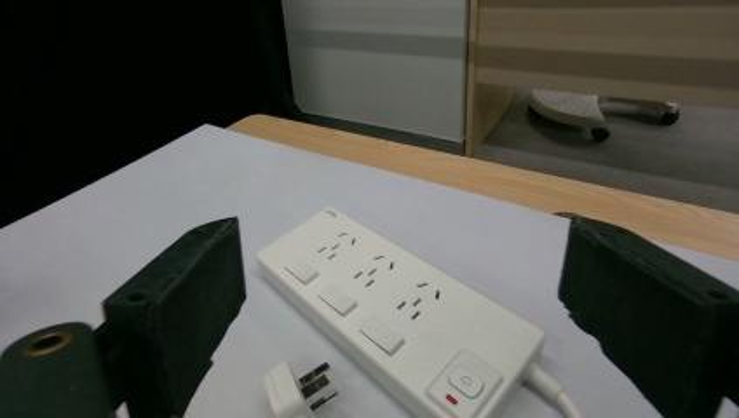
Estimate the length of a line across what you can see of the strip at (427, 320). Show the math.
Physical size ≈ 8.9 cm
Edge pixels: (387, 389), (452, 278)
Size in pixels = √((452 - 387)² + (389 - 278)²) = 129 px
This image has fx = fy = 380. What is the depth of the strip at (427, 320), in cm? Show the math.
Distance = focal length · physical size / size in pixels = 380 · 8.9 / 129 = 26.2 cm
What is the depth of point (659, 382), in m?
0.069
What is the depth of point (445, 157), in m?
0.498
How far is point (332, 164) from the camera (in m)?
0.477
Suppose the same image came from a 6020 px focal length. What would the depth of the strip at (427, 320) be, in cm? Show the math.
Distance = focal length · physical size / size in pixels = 6020 · 8.9 / 129 = 415.3 cm
